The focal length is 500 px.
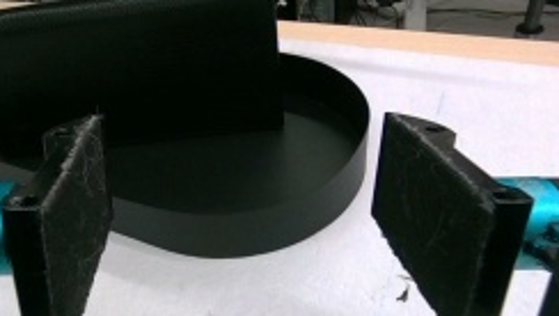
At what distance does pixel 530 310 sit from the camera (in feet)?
0.69

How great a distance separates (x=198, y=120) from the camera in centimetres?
30.2

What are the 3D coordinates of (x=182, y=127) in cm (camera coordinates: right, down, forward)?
(-6.1, -1.9, 30.4)

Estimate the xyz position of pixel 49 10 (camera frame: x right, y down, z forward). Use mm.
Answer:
(-122, -79, 251)

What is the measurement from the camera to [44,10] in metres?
0.25

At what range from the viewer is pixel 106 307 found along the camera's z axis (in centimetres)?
21.4

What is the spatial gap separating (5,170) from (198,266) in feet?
0.41

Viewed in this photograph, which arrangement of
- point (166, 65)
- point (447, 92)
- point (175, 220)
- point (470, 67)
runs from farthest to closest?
point (470, 67) > point (447, 92) > point (166, 65) > point (175, 220)

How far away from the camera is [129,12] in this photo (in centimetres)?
25.4

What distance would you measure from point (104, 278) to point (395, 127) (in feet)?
0.56

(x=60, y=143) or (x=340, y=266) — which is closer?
(x=60, y=143)

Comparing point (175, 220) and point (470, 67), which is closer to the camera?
point (175, 220)

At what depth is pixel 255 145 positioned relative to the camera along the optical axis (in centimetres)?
30.2

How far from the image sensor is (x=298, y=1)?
1720 millimetres

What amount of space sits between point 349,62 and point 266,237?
190mm

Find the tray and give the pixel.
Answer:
[337, 172]

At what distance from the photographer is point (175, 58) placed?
0.27m

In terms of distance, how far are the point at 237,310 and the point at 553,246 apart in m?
0.15
